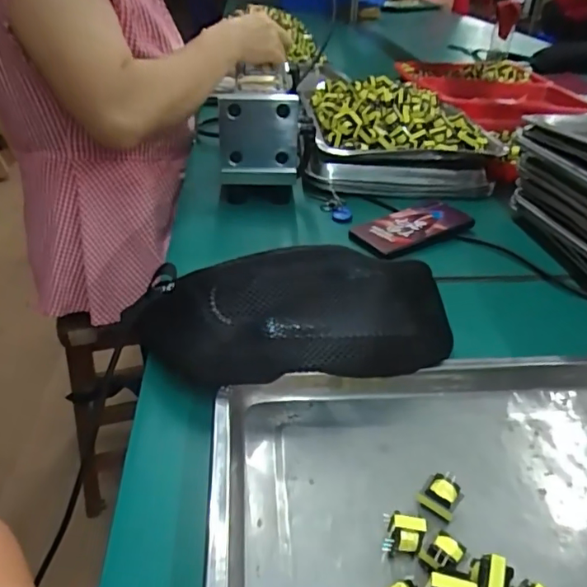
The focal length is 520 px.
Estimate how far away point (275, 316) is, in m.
0.38
